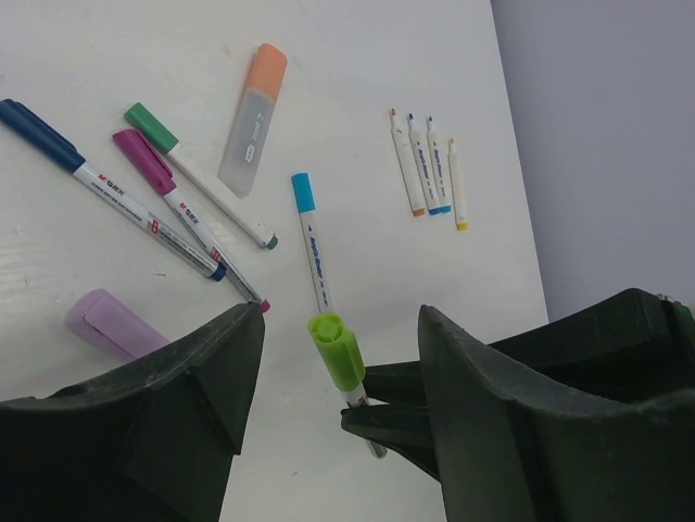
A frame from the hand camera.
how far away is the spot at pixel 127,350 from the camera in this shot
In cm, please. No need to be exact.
I'd say 22 cm.

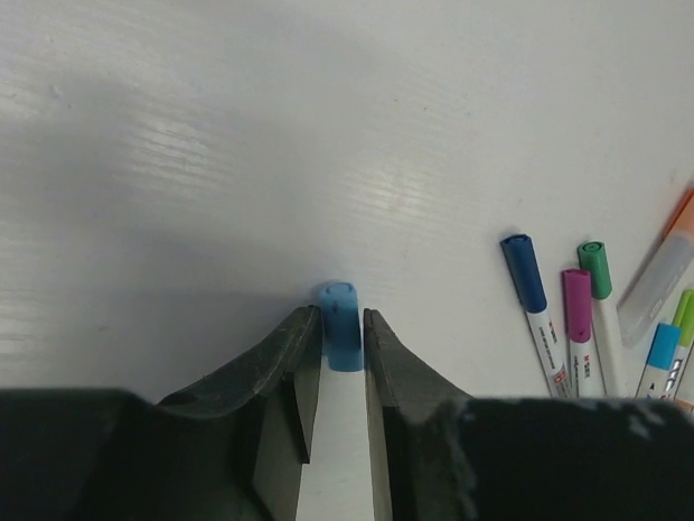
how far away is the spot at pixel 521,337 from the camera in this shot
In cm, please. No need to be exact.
I'd say 22 cm.

